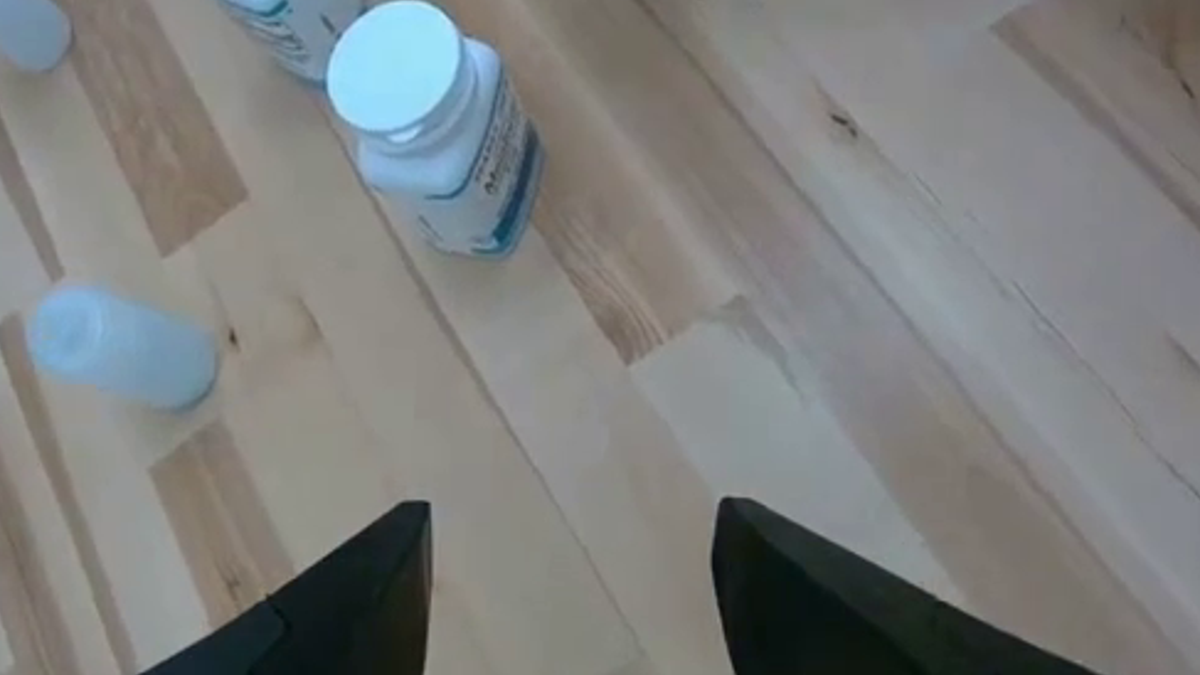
The span of the small bottle located at [124, 343] along its longest direction is 6.6 cm.
The width across the small bottle located at [124, 343] works out to 3.4 cm.
As for the big white bottle located at [429, 112] and the small bottle located at [124, 343], the farther away is the small bottle.
